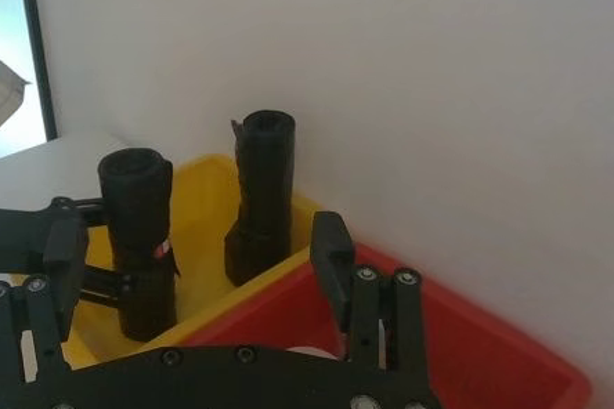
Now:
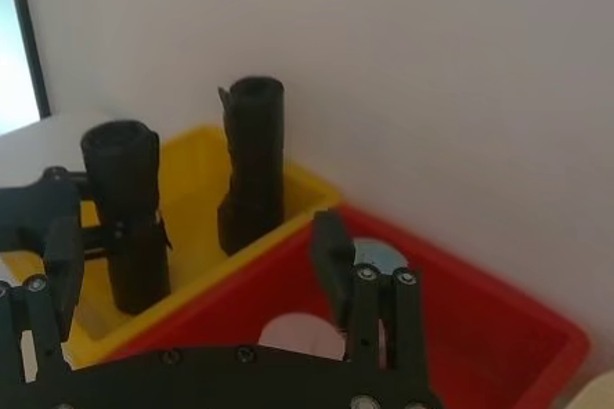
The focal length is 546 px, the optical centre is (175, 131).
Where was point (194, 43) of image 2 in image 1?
[206, 74]
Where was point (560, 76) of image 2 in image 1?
[566, 125]
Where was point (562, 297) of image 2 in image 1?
[564, 341]
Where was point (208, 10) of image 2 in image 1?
[222, 43]
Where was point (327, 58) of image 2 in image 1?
[338, 96]
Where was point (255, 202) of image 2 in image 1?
[263, 233]
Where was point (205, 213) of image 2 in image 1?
[211, 241]
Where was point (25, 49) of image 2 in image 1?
[36, 70]
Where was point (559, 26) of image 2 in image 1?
[565, 78]
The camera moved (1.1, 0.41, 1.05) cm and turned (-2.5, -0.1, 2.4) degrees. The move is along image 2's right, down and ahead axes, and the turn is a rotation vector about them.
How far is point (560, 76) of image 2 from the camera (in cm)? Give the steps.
In image 1: (566, 125)
Lens distortion: small
With the camera's turn undone = (566, 125) rotated by (2.5, 0.1, -2.4) degrees = (567, 85)
Disparity in y = 85 - 76 = 9 px, too small to triangulate
Depth: about 28.6 cm
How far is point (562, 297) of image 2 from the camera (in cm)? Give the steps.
In image 1: (564, 341)
Lens distortion: too large to triangulate
Depth: about 32.7 cm
